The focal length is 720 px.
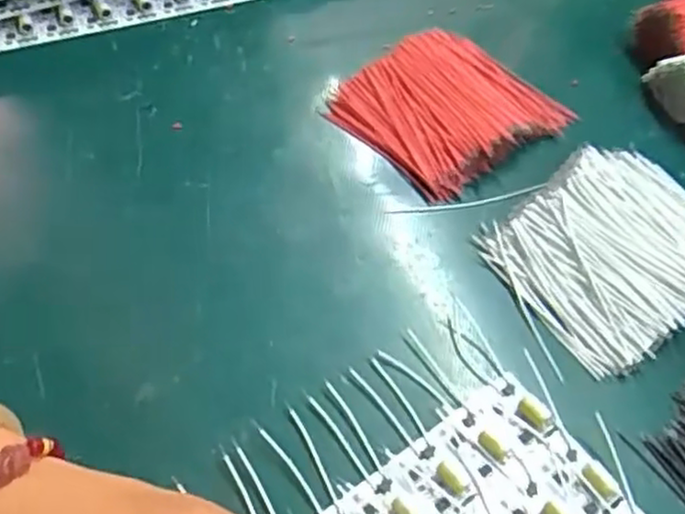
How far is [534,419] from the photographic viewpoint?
0.964ft

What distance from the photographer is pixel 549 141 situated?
0.388m

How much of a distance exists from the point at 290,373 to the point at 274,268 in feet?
0.184

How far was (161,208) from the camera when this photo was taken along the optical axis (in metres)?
0.350

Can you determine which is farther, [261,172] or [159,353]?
[261,172]

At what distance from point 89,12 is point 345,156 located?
18.0 cm

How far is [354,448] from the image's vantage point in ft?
0.945

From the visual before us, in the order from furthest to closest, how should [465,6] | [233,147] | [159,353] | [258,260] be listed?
[465,6]
[233,147]
[258,260]
[159,353]

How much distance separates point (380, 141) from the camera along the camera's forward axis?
0.377 metres

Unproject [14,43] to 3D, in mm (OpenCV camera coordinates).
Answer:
(-185, -120, 407)

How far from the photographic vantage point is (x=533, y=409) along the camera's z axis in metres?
0.294

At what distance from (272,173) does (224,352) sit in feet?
0.340

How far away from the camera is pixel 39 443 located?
9.32 inches

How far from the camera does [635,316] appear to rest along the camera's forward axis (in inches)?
12.37

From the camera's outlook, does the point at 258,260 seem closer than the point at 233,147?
Yes

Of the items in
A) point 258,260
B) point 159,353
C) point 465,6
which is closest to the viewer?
point 159,353

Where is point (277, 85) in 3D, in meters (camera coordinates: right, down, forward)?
(-0.036, -0.095, 0.402)

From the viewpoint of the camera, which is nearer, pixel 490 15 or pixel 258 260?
pixel 258 260

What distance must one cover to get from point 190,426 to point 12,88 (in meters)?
0.225

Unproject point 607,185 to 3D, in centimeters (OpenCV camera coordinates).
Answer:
(12.7, -3.4, 34.6)

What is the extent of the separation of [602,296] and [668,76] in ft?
0.482

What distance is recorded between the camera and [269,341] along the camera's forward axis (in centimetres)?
31.4

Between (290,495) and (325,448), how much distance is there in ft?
0.075
